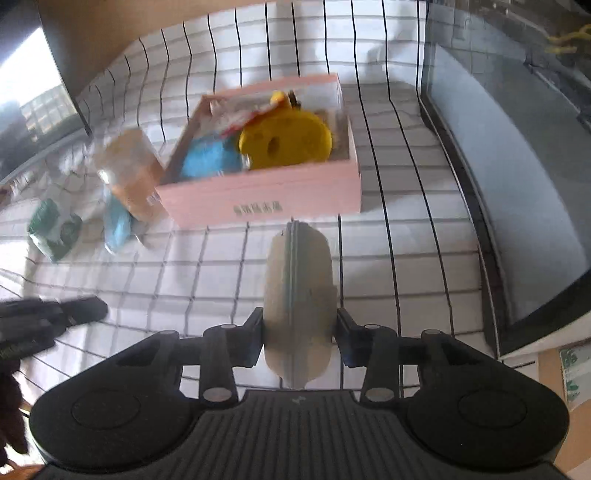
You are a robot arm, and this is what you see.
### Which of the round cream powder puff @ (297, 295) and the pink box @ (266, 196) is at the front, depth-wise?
the round cream powder puff

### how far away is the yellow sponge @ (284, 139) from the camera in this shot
roughly 0.278 metres

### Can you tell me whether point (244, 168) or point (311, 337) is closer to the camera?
point (311, 337)

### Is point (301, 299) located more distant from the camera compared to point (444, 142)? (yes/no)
no

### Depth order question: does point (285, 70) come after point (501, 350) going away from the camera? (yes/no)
yes

